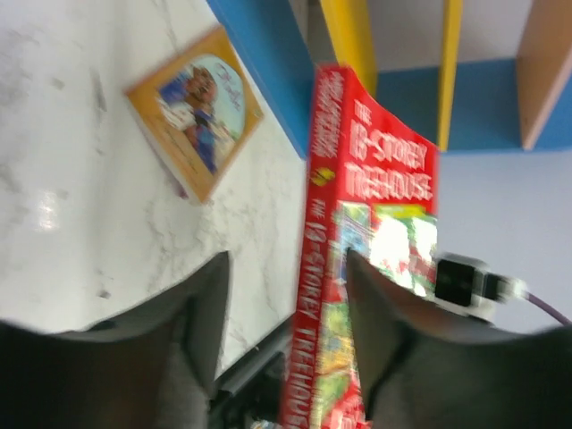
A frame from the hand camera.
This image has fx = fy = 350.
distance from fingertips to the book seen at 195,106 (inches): 11.1
